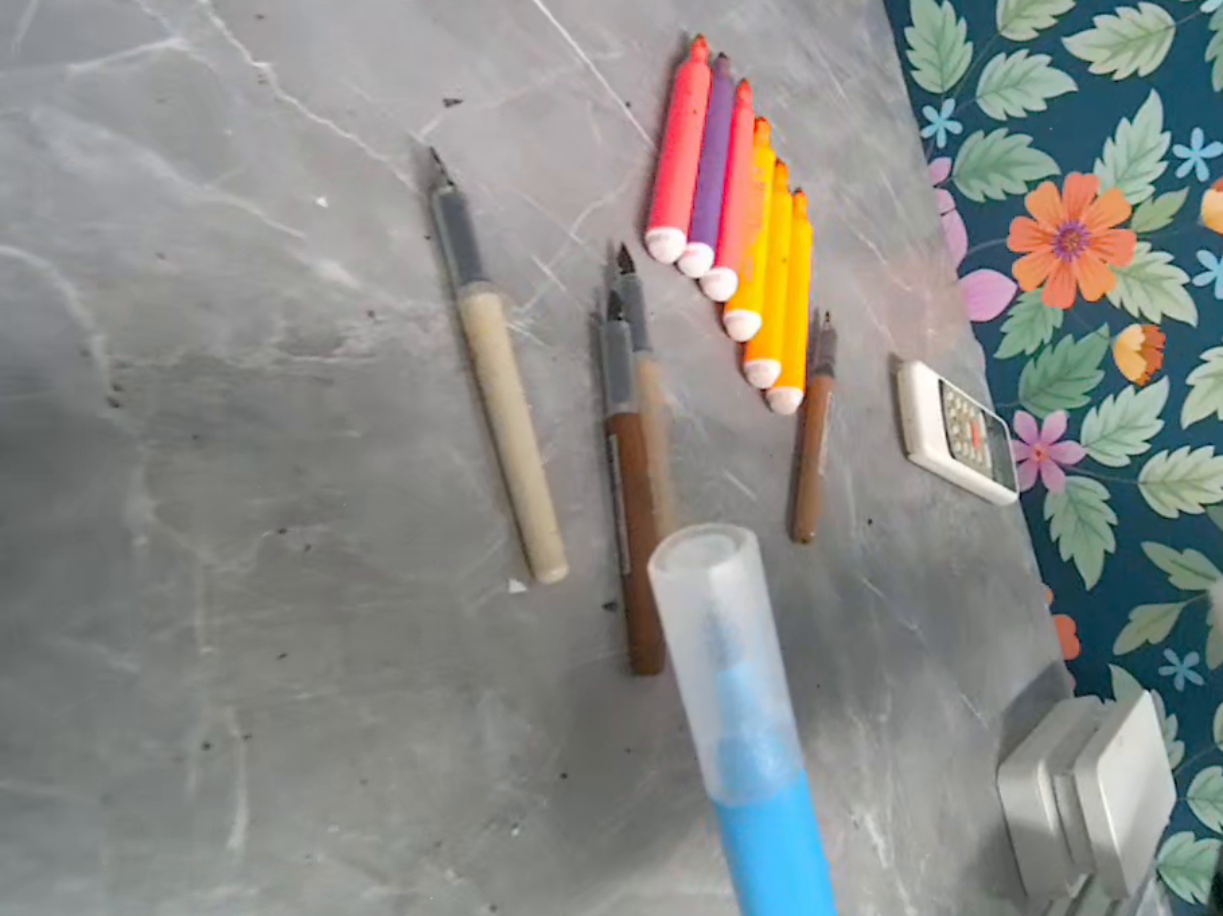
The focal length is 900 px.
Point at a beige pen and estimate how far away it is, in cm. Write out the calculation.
Position in the image: (476, 296)
Opposite edges: (444, 166), (555, 581)
Size in pixels = √((555 - 444)² + (581 - 166)²) = 430 px
Real size ≈ 11.9 cm
Depth = focal length · real size / size in pixels = 900 · 11.9 / 430 = 24.9 cm
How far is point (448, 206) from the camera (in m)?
0.263
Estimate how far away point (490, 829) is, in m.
0.230
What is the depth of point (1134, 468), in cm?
65.6
